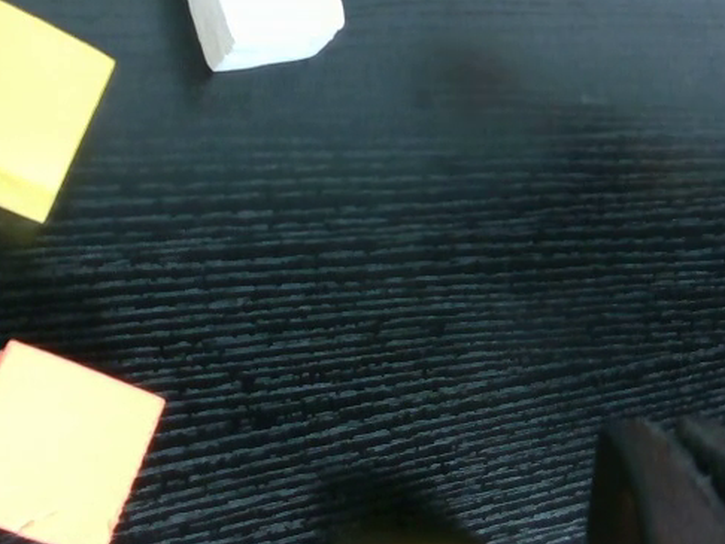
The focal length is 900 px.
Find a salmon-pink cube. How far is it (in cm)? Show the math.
Position in the image: (44, 467)
Edges: (16, 534), (83, 367)
Span in the image = √((83 − 16)² + (534 − 367)²) = 180 px
True span ≈ 3.6 cm
Distance = focal length × true span ÷ span in the image = 900 × 3.6 ÷ 180 = 18.0 cm
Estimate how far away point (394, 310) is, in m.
0.271
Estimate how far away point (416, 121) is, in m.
0.287
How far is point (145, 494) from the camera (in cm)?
23.4
